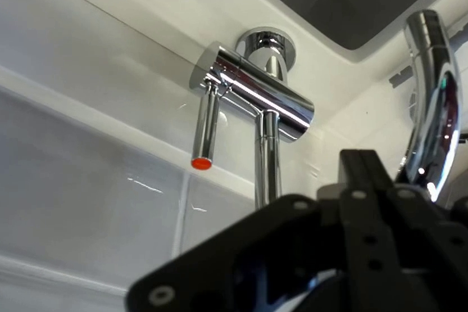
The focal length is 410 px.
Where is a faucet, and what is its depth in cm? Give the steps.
Position in the image: (237, 78)
Edges: (189, 86), (302, 134)
Size in pixels = √((302 - 189)² + (134 - 86)²) = 123 px
Actual size ≈ 9.4 cm
Depth = focal length · actual size / size in pixels = 410 · 9.4 / 123 = 31.3 cm
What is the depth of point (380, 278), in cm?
8.3
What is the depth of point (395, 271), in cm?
8.7
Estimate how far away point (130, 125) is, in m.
0.295
